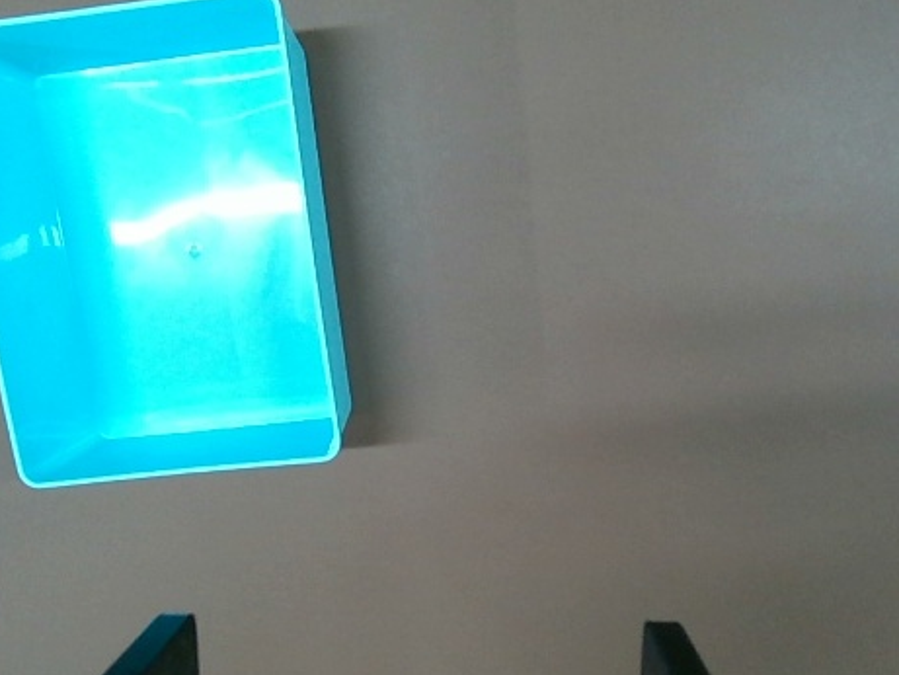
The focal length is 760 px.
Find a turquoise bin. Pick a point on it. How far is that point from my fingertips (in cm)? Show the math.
Where the fingertips would meet: pixel (420, 664), depth ~ 16.4 cm
Turquoise bin: pixel (131, 141), depth ~ 60.4 cm
Forward = object depth - fingertip depth = 60.4 - 16.4 = 44.0 cm
Right of the fingertips ~ -26.1 cm
Down from the fingertips ~ -25.3 cm
Straight-line distance = sqrt(forward**2 + right**2 + down**2) = sqrt(44.0**2 + (-26.1)**2 + (-25.3)**2) = 57.1 cm
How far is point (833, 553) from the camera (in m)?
0.647
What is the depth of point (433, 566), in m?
0.659
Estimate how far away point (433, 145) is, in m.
0.597
